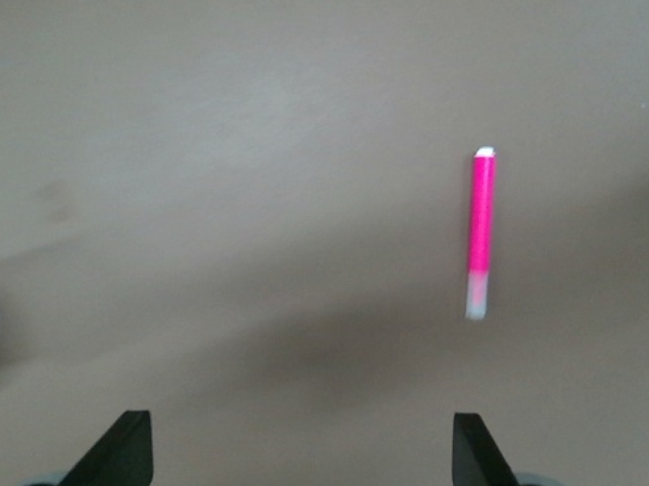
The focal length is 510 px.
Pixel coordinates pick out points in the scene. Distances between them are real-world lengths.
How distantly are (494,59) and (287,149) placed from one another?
170mm

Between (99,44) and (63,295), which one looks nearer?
(99,44)

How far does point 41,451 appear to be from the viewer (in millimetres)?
395

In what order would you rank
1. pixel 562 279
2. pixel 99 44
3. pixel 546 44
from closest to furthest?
pixel 99 44 < pixel 546 44 < pixel 562 279

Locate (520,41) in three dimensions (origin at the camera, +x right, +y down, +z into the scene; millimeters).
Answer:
(149, -153, 377)

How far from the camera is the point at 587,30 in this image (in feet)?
1.246

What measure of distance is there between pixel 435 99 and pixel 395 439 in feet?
0.890

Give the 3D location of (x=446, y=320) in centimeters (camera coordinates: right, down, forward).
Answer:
(9.7, 6.2, 40.5)

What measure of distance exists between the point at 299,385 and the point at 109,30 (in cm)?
29.5

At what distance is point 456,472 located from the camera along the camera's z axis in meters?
0.146

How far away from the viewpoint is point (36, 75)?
0.356m

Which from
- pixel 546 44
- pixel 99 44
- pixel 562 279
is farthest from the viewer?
pixel 562 279

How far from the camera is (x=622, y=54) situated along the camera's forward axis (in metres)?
0.385

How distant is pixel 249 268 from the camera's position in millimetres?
387

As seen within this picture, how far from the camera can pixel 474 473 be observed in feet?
0.408

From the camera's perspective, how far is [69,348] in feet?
1.264

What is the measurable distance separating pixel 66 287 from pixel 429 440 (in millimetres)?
308

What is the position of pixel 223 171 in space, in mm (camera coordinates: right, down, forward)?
(-74, -52, 375)

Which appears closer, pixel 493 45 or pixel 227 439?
pixel 493 45

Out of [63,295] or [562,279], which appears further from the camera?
[562,279]

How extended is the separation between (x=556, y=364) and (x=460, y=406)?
8.7cm

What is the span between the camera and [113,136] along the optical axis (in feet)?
1.199

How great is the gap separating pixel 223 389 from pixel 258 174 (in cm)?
16.8
